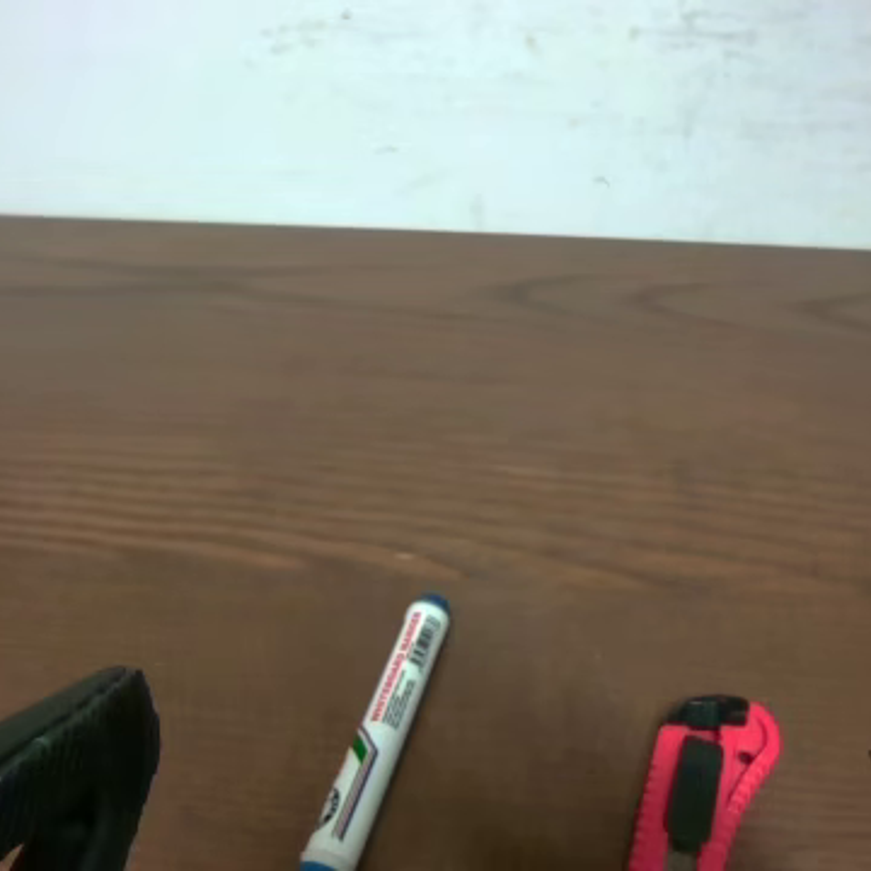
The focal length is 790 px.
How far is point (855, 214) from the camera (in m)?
0.560
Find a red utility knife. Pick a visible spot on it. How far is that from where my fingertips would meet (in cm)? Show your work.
Where the fingertips would meet: at (506, 714), depth ≈ 9.5 cm
Red utility knife: at (719, 741), depth ≈ 24.5 cm
Ahead = object depth − fingertip depth = 24.5 − 9.5 = 15.0 cm
Right of the fingertips ≈ 6.5 cm
Down from the fingertips ≈ 6.2 cm
Straight-line distance = √(ahead² + right² + down²) = √(15.0² + 6.5² + 6.2²) = 17.5 cm
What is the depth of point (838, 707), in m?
0.269
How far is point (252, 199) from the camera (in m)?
0.588
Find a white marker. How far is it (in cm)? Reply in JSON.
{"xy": [339, 838], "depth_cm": 21.6}
